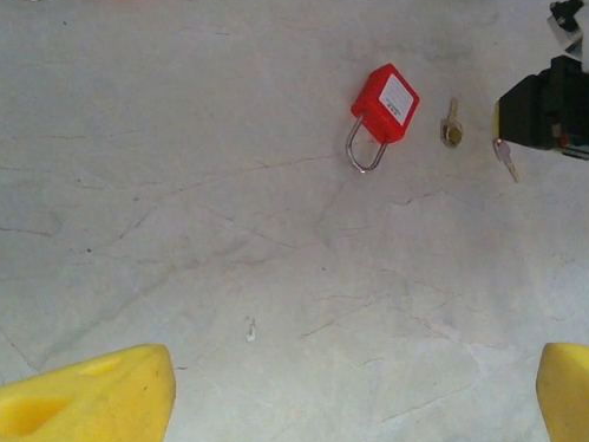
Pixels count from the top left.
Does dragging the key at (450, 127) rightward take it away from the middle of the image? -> yes
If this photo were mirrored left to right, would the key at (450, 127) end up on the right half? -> no
